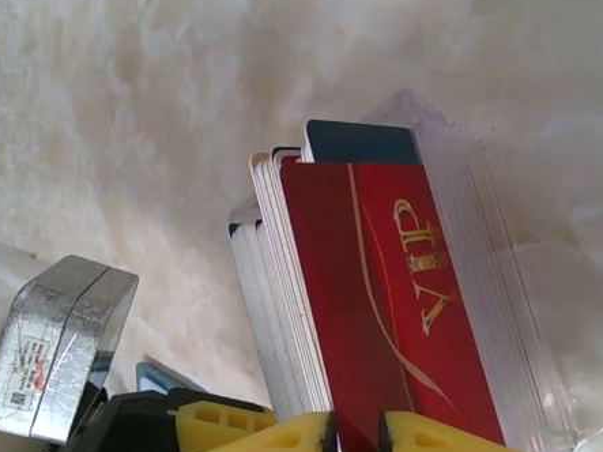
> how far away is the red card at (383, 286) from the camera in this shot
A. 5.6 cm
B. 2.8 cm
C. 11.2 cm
C.
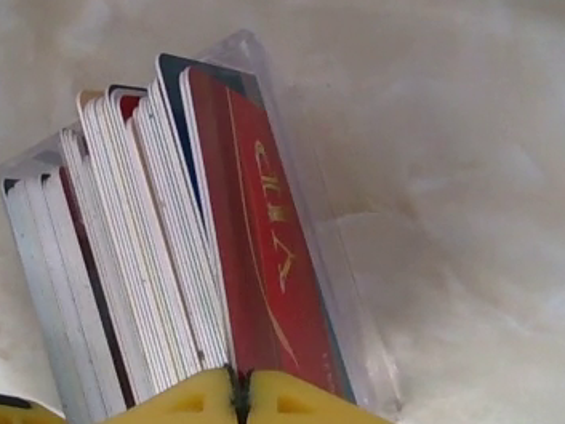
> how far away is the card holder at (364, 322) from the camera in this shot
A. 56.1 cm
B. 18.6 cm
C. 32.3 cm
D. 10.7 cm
B.
